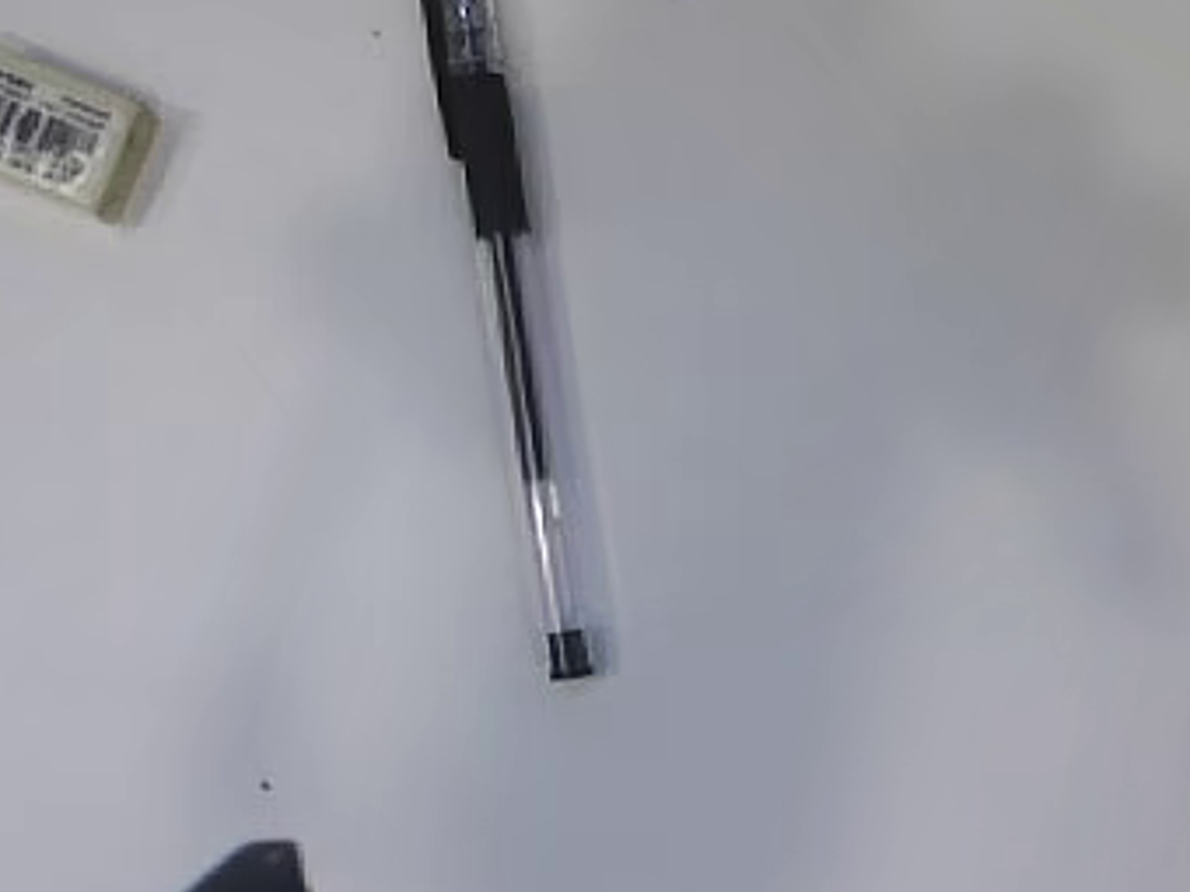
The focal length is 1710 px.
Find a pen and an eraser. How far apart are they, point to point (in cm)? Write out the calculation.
Pen: at (505, 278), depth ≈ 31.9 cm
Eraser: at (43, 127), depth ≈ 31.3 cm
Gap in the image plane ≈ 8.6 cm
Depth gap = 31.9 − 31.3 = 0.6 cm
Total distance = √(gap in the image plane² + depth gap²) = √(8.6² + 0.6²) = 8.6 cm
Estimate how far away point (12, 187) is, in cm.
32.2
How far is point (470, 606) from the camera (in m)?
0.319
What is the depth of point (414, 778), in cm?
31.6
